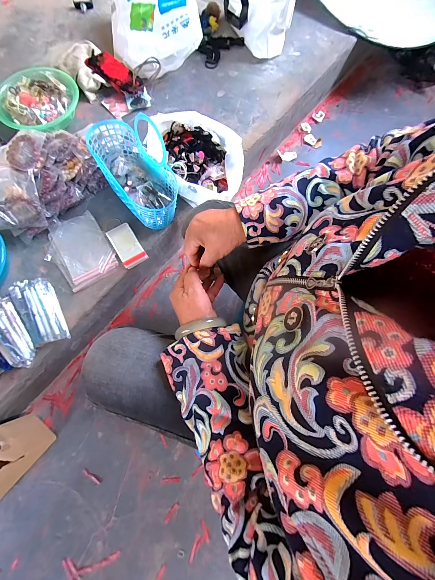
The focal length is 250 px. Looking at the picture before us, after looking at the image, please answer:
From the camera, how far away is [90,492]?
740mm

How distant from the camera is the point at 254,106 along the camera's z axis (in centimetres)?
82.2

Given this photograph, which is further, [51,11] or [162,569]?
[51,11]

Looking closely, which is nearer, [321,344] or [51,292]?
[321,344]

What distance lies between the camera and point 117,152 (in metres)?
0.666

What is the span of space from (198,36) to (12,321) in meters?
0.974

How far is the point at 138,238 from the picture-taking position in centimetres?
70.0

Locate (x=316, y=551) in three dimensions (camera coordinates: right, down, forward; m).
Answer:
(0.058, 0.153, 0.167)

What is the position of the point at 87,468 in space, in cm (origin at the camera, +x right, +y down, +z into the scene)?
(-35.9, 48.2, 74.5)

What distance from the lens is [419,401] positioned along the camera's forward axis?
0.122m

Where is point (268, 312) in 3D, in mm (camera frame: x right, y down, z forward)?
(55, 22, 281)

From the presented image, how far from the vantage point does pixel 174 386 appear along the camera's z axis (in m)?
0.343

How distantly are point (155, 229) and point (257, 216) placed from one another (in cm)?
44.1

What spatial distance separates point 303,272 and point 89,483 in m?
0.849

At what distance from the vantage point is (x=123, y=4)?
769 mm

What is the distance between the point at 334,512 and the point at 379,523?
0.024 m

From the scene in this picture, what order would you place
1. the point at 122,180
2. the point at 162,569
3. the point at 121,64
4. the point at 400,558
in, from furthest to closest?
the point at 121,64 → the point at 162,569 → the point at 122,180 → the point at 400,558

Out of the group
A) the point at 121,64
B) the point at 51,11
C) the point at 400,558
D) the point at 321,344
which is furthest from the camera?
the point at 51,11

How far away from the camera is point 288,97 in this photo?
84.2cm

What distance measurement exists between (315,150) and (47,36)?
112.1 cm

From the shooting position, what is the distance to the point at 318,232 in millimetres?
256

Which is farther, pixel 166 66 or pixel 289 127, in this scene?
pixel 289 127

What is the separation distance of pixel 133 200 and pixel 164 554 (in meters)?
0.923
